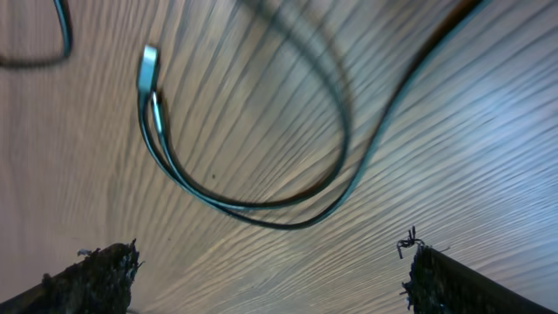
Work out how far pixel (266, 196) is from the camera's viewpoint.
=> 9.0 in
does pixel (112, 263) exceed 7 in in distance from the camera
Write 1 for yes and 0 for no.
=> 0
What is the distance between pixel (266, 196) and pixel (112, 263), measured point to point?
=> 6.1 in
